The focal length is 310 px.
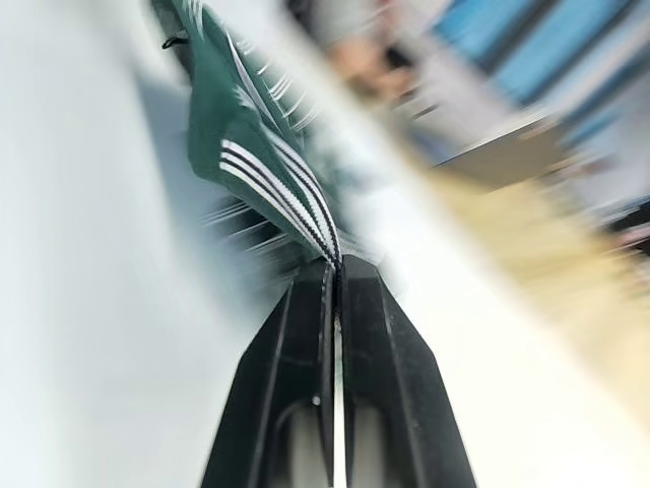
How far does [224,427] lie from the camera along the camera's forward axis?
55 mm

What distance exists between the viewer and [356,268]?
3.08 inches

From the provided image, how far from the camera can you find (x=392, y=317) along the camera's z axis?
0.216 feet

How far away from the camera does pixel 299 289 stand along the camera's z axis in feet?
0.24

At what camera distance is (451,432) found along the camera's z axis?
0.05m
